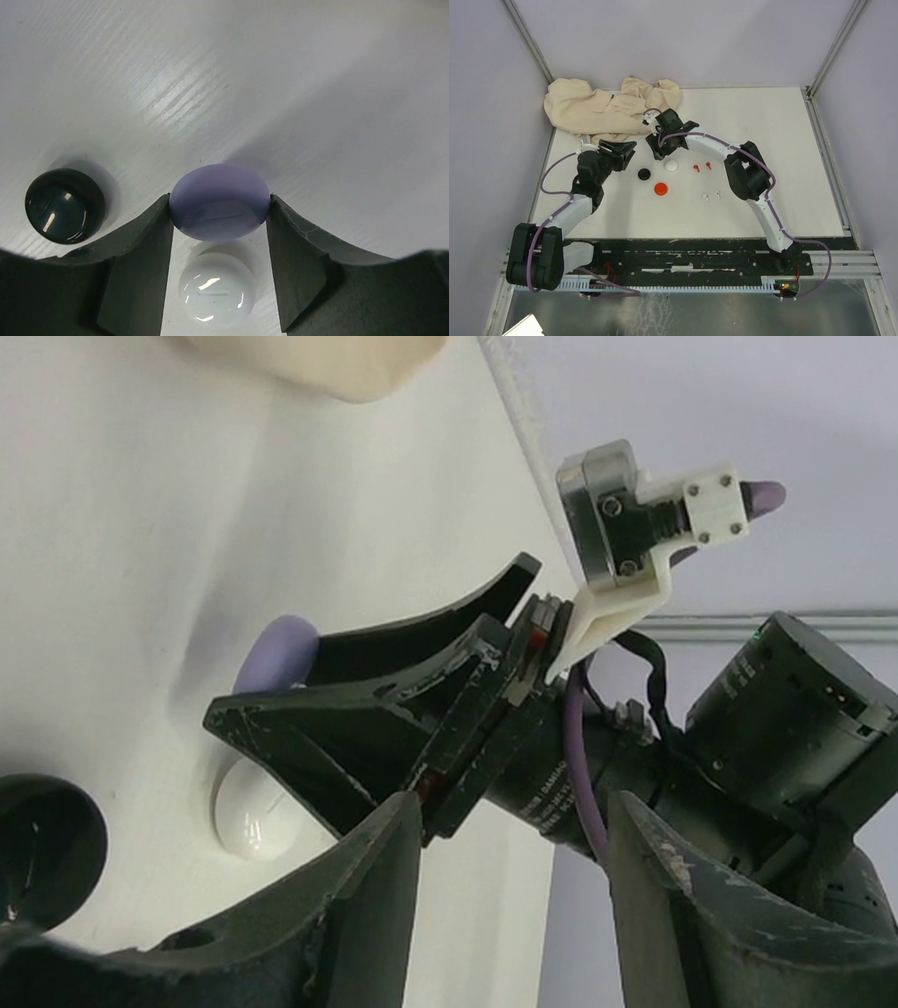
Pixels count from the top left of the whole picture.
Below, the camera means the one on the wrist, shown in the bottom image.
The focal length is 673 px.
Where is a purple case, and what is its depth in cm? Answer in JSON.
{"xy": [280, 652], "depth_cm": 26.6}
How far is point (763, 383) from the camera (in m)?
0.554
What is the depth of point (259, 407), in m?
0.303
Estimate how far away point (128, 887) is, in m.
0.246
